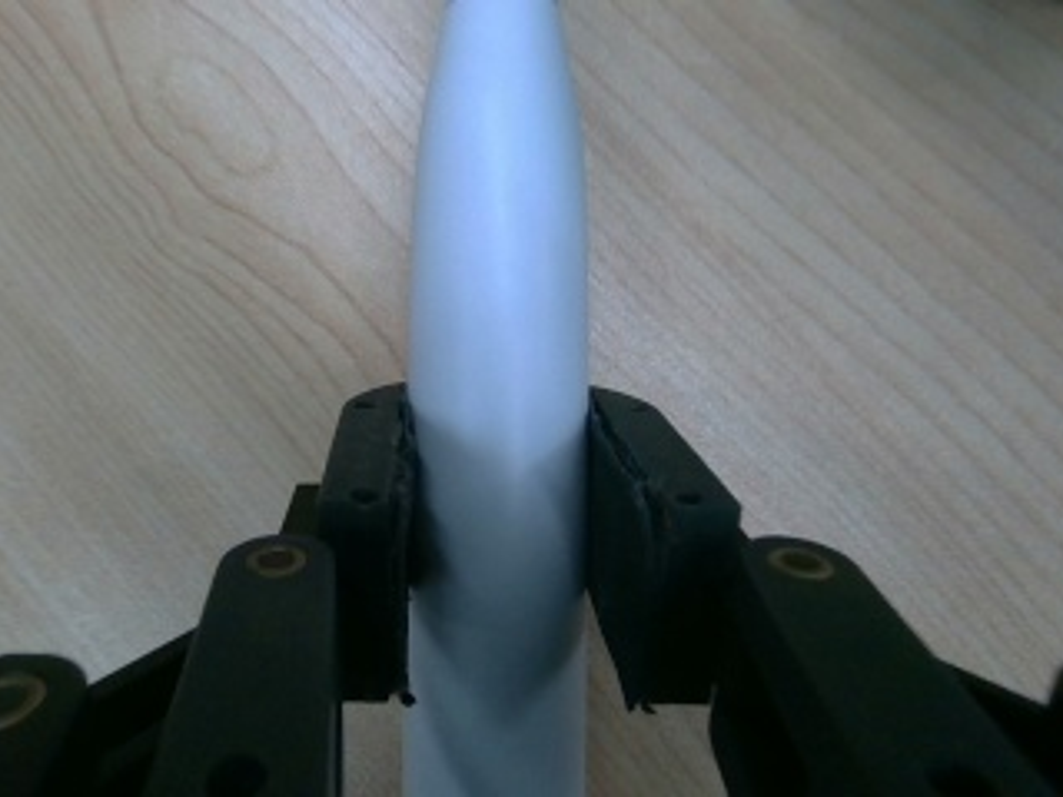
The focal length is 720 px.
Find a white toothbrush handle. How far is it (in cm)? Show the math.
Pixel: (499, 300)
Endpoints: (410, 398), (586, 398)
Size in the image = 586 − 410 = 176 px
Actual size ≈ 2.2 cm
Depth = focal length × actual size ÷ size in the image = 720 × 2.2 ÷ 176 = 9.0 cm
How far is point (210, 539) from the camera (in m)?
0.119
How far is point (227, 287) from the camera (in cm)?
11.9
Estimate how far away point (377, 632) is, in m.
0.075
